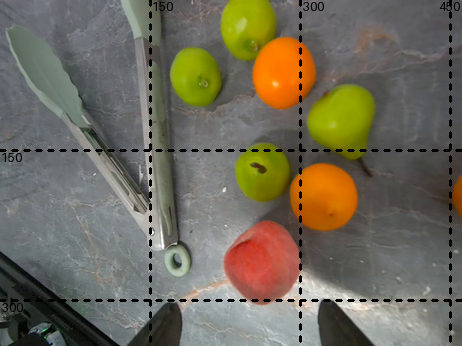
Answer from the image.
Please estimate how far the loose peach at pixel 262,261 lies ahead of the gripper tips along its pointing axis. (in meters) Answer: 0.017 m.
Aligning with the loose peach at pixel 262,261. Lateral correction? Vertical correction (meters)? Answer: Shift 0.006 m to the right and 0.012 m up.
